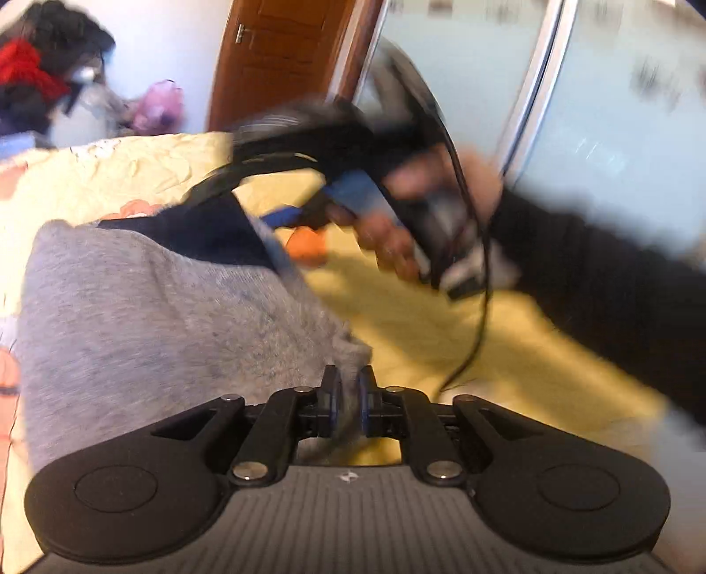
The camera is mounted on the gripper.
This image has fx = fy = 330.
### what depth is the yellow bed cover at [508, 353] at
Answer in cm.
29.3 cm

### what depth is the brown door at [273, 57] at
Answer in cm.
181.6 cm

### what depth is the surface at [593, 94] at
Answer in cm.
52.9 cm

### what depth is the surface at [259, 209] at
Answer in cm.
39.3 cm

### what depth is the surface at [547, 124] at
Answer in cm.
67.7 cm

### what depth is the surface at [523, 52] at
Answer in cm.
63.1 cm

